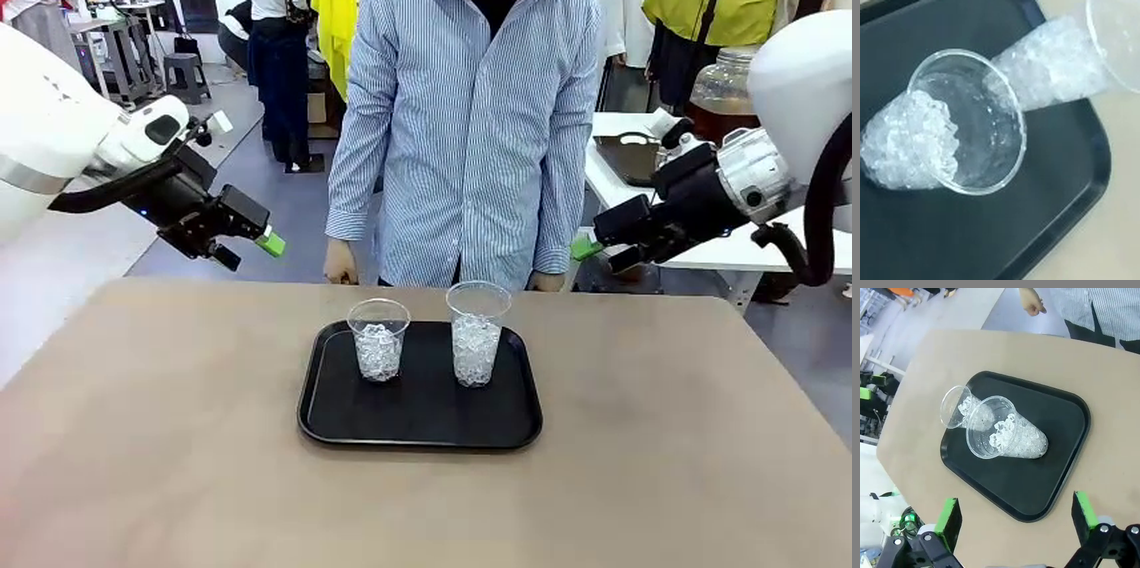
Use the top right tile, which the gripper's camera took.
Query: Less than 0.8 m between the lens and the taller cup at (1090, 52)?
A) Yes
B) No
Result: A
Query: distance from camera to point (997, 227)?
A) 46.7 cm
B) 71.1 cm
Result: A
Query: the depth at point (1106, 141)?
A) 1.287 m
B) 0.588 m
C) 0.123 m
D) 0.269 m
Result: B
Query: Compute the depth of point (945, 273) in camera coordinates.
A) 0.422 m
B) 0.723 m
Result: A
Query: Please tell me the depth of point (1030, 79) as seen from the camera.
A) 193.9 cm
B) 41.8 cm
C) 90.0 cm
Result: B
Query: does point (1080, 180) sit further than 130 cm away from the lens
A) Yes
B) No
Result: B
